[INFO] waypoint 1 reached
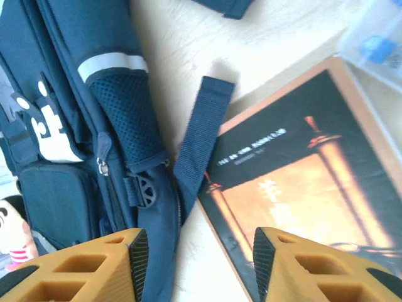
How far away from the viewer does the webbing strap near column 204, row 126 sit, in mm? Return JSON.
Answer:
{"value_mm": 176}
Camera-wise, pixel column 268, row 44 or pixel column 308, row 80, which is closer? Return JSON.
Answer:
{"value": "pixel column 308, row 80"}
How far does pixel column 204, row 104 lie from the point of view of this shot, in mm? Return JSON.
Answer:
{"value_mm": 175}
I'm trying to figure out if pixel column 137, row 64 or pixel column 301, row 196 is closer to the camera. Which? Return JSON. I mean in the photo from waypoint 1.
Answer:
{"value": "pixel column 301, row 196"}
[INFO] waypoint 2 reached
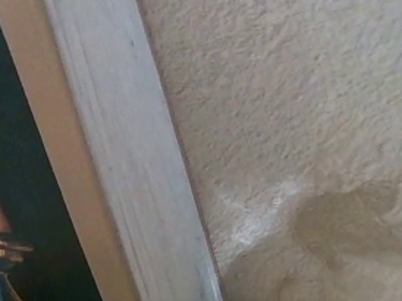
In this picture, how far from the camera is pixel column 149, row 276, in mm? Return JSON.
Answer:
{"value_mm": 75}
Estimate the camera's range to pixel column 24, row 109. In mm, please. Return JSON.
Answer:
{"value_mm": 62}
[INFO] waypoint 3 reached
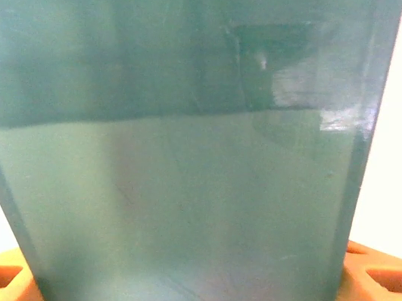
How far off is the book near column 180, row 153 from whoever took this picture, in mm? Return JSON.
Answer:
{"value_mm": 56}
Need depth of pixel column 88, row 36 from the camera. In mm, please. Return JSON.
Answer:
{"value_mm": 47}
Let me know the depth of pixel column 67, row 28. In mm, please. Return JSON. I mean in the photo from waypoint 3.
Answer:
{"value_mm": 46}
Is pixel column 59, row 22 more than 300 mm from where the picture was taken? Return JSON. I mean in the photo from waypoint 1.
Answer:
{"value": false}
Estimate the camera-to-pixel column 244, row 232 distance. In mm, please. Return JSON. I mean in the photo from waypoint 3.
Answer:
{"value_mm": 64}
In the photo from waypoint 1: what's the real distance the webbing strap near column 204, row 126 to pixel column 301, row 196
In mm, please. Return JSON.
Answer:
{"value_mm": 79}
